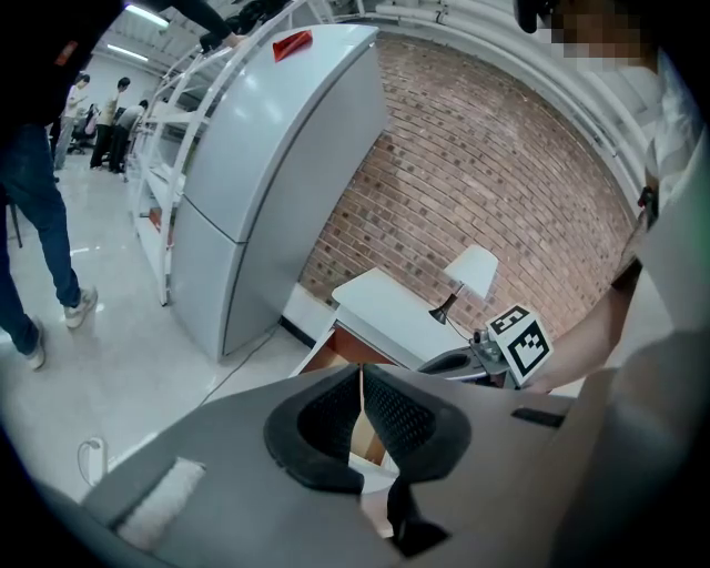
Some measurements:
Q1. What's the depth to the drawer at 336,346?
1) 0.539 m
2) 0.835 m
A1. 1

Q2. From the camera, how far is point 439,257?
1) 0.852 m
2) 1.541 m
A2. 1

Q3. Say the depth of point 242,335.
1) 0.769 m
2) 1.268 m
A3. 1

